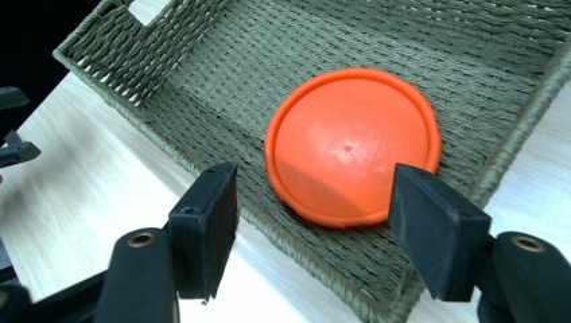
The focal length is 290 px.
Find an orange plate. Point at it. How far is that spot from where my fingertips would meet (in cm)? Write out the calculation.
Where the fingertips would meet: pixel (308, 178), depth ≈ 11.2 cm
Orange plate: pixel (353, 125), depth ≈ 25.9 cm
Ahead = object depth - fingertip depth = 25.9 - 11.2 = 14.7 cm
Right of the fingertips ≈ 5.2 cm
Down from the fingertips ≈ -3.8 cm
Straight-line distance = √(ahead² + right² + down²) = √(14.7² + 5.2² + (-3.8)²) = 16.0 cm
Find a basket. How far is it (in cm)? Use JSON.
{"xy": [197, 73], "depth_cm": 38.5}
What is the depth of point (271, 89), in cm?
33.4
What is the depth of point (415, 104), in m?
0.25
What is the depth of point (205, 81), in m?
0.38
